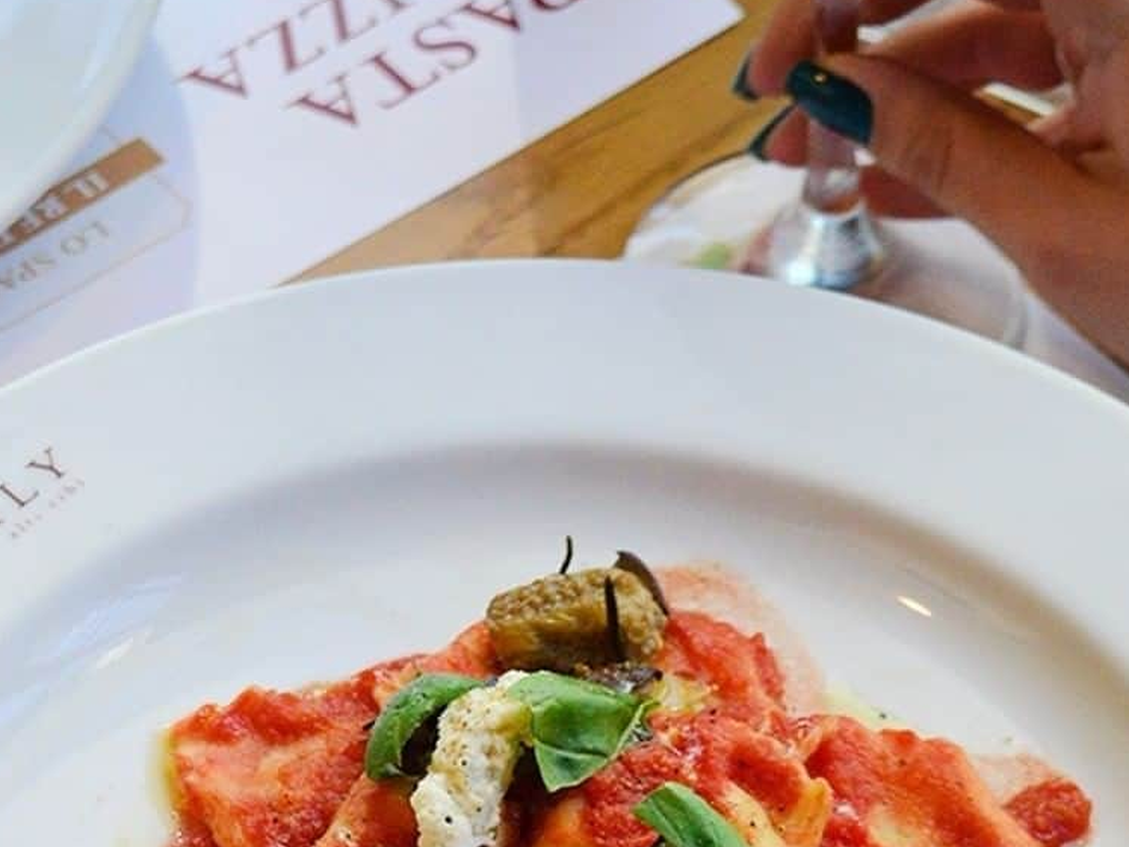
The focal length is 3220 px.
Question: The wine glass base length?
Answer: Around 0.079 metres.

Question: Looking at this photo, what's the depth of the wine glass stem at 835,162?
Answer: Around 0.646 metres.

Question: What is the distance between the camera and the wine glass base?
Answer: Around 0.660 metres.

